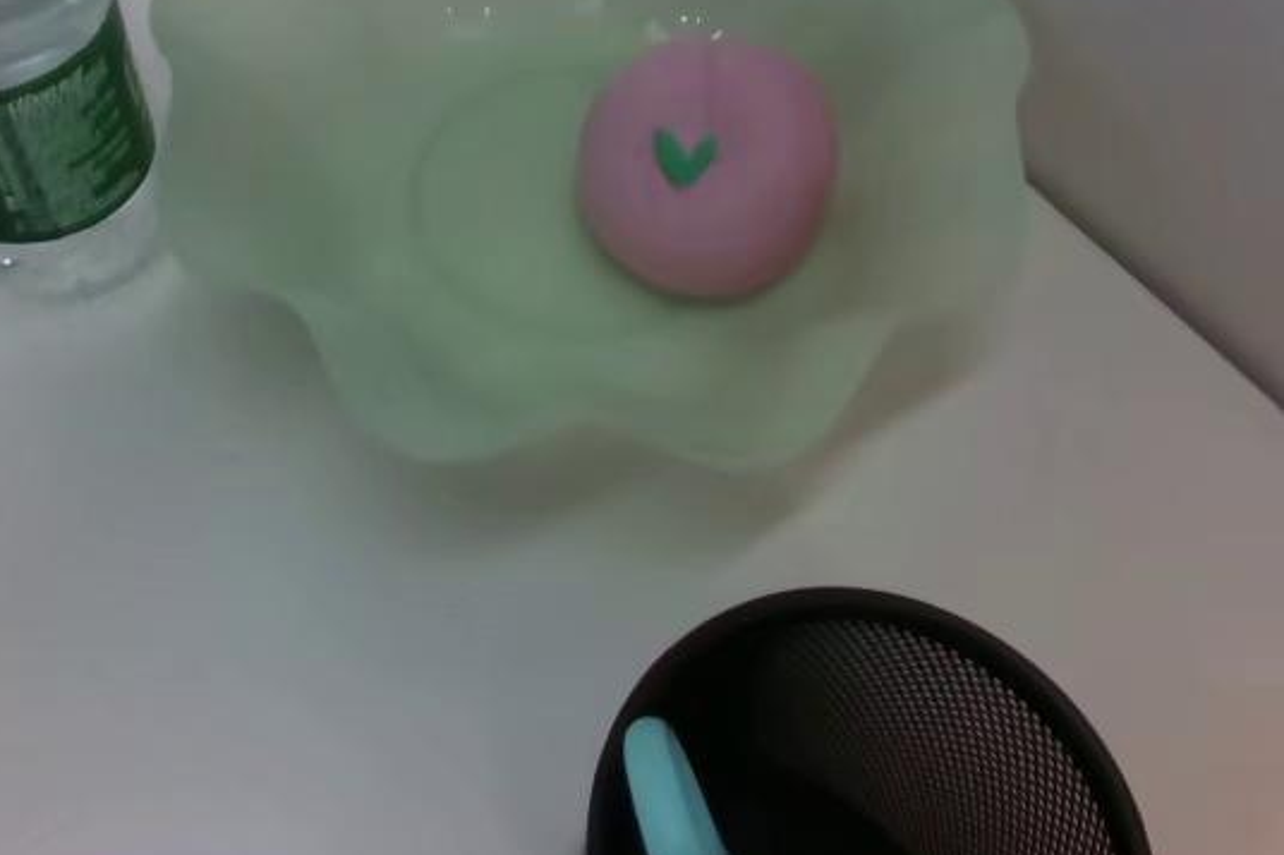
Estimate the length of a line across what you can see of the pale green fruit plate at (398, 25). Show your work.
Real size ≈ 19.9 cm
Edge pixels: (173, 108), (1014, 128)
Apparent size = √((1014 - 173)² + (128 - 108)²) = 841 px
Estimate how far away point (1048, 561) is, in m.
0.347
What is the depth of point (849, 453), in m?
0.360
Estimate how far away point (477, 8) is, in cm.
41.9
